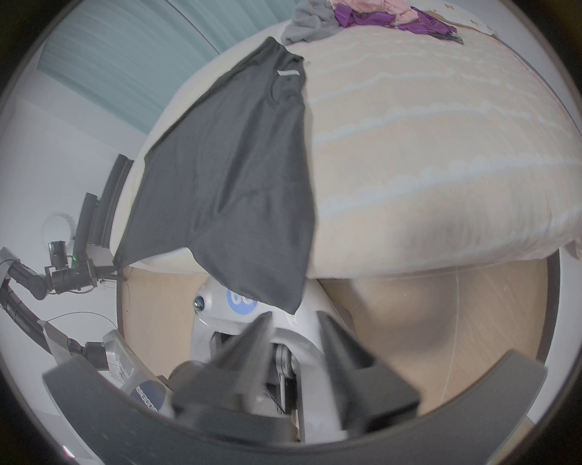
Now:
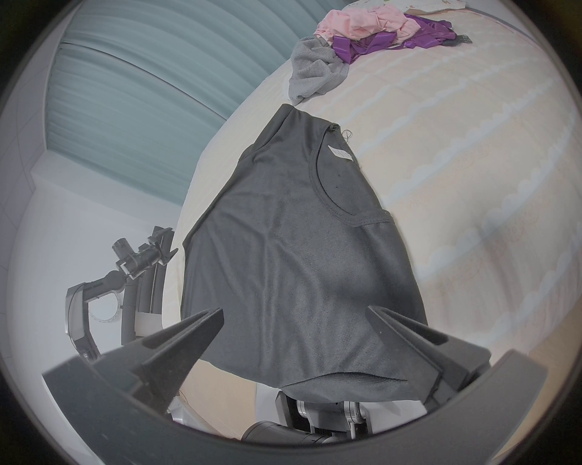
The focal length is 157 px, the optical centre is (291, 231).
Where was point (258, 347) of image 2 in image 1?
[183, 216]
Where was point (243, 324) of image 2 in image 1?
[176, 201]
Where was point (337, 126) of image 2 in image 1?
[302, 58]
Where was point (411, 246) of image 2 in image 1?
[319, 123]
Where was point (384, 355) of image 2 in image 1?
[276, 198]
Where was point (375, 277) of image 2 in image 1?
[284, 140]
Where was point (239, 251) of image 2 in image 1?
[192, 144]
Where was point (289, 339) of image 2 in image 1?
[207, 197]
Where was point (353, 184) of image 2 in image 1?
[292, 89]
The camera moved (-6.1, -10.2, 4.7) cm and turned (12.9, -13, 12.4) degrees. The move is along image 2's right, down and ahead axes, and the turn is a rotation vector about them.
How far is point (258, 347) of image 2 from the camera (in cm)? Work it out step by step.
Same point in image 1: (183, 216)
Lens distortion: too large to triangulate
Depth by eye ≈ 18.4 cm
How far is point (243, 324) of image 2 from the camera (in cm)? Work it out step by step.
Same point in image 1: (176, 201)
Lens distortion: too large to triangulate
Depth by eye ≈ 21.5 cm
